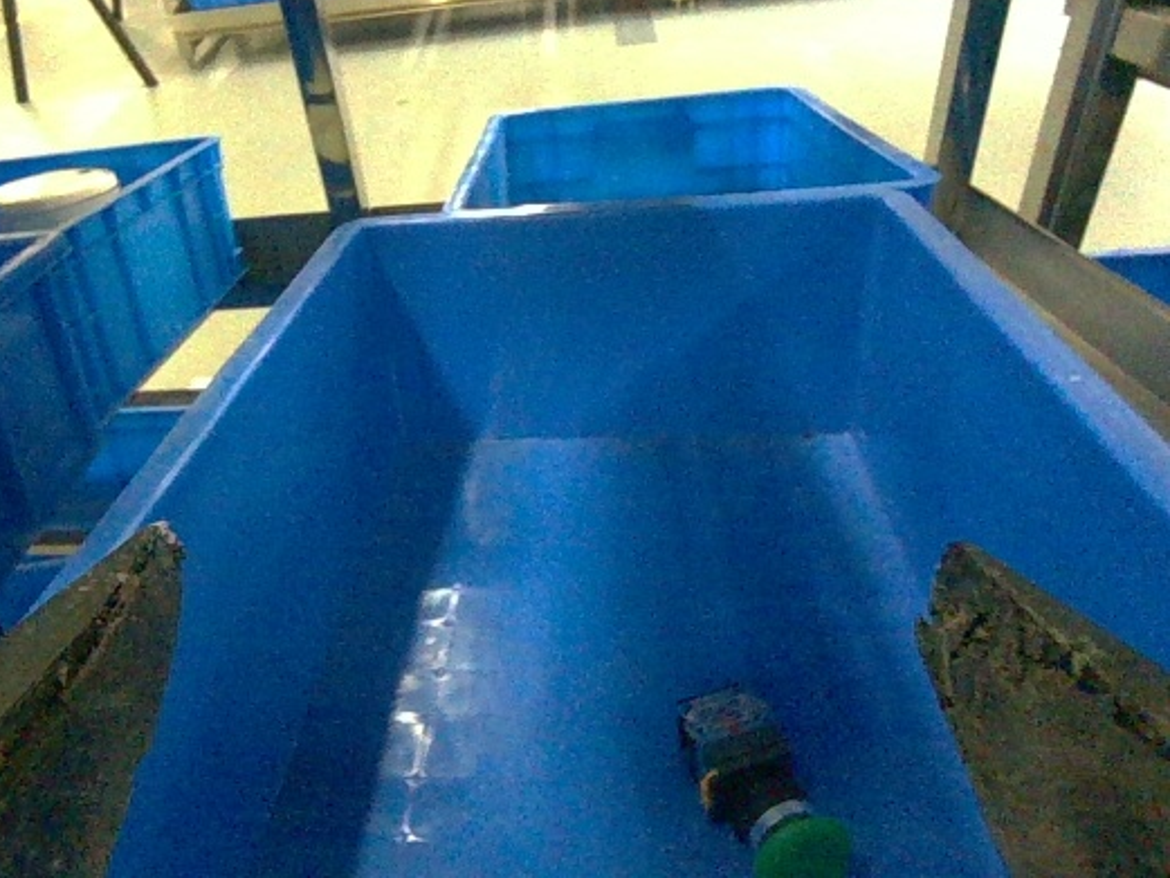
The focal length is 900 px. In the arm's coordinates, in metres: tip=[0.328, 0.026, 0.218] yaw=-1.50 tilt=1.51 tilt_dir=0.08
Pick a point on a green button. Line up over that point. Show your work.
Green button: pixel (766, 789)
Where the gripper would land: below the picture
Error right in the picture ≈ 0.065 m
Error up in the picture ≈ 0.127 m
Picture right, in the arm's axes = (cos(yaw), sin(yaw)) = (cos(-1.50), sin(-1.50)) = (0.071, -0.997)
Picture up, in the arm's axes = (-sin(yaw), cos(yaw)) = (0.997, 0.071)
Move = error right * picture right + error up * picture up = 0.065 * (0.071, -0.997) + 0.127 * (0.997, 0.071) = (0.131, -0.056) m
Target = tip + move = (0.328, 0.026) + (0.131, -0.056) = (0.459, -0.030) m
Distance to move = sqrt(0.131^2 + (-0.056)^2) = 0.142 m
Lined up before moving (within 0.02 m)? 0.142 >= 0.02, so no
